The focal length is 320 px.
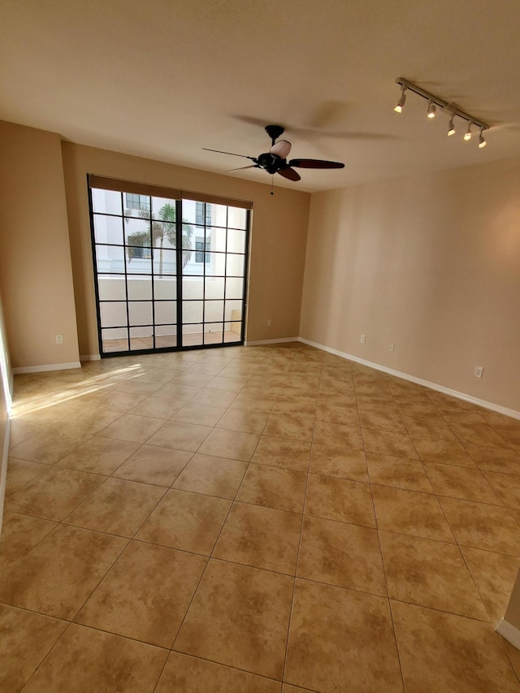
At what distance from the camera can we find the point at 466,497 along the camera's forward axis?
2160 millimetres

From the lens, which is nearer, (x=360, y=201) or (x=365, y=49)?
(x=365, y=49)

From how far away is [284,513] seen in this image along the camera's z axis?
6.31 ft

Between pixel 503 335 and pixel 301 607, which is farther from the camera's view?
pixel 503 335

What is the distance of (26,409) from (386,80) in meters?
3.88

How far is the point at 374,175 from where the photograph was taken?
423cm

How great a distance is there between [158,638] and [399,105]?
3097mm

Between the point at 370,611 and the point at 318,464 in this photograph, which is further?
the point at 318,464

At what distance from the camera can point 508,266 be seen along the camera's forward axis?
3.34 m

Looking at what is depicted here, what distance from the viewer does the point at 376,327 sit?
4.74 meters

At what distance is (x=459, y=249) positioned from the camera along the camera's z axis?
12.2ft

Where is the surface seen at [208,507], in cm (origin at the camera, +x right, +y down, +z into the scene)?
(-31, 97, 194)

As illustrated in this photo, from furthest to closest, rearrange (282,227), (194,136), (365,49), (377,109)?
(282,227) → (194,136) → (377,109) → (365,49)

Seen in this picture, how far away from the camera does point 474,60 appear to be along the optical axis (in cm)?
178

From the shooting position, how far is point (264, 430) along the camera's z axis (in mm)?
2855

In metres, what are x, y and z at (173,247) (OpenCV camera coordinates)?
(-1.26, -1.45, 4.68)

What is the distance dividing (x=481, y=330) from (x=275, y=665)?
366 centimetres

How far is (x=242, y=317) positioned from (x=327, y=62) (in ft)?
13.0

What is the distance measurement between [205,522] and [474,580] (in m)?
1.39

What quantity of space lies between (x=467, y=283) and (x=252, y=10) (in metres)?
3.33

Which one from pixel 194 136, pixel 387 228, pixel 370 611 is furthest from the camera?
pixel 387 228

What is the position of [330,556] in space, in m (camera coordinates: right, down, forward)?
(0.36, 1.08, 1.65)

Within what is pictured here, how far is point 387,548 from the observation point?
1725 millimetres
